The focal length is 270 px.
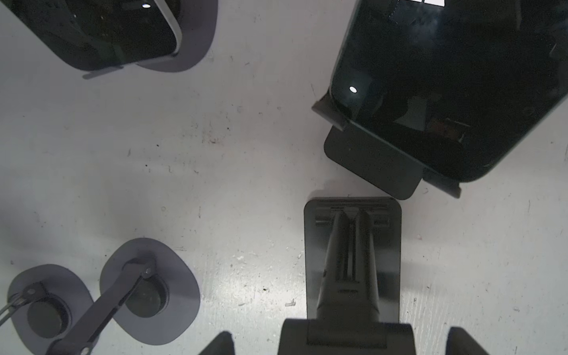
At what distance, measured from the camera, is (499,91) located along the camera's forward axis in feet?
0.27

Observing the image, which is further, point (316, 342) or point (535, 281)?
point (535, 281)

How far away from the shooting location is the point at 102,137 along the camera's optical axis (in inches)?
9.17

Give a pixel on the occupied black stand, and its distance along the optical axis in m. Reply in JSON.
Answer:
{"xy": [372, 165], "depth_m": 0.182}

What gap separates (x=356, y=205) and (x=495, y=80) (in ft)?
0.38

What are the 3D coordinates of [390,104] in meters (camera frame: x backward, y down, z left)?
(-0.104, -0.027, -0.043)

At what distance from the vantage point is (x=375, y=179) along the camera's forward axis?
18.3 centimetres

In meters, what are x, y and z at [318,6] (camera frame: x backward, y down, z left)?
(-0.191, -0.110, -0.026)

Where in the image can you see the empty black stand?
(352, 260)

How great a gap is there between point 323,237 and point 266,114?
94 mm

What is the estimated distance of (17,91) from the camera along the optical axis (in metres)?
0.24

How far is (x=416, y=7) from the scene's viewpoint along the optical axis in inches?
3.31

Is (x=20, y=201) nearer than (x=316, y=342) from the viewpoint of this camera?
No

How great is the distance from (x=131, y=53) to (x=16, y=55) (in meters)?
0.14

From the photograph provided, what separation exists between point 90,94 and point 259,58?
0.14 metres

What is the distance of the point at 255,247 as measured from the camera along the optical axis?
211 mm

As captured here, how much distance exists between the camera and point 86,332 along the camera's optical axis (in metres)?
0.18

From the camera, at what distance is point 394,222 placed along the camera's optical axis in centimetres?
18.2

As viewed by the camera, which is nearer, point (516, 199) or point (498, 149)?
point (498, 149)
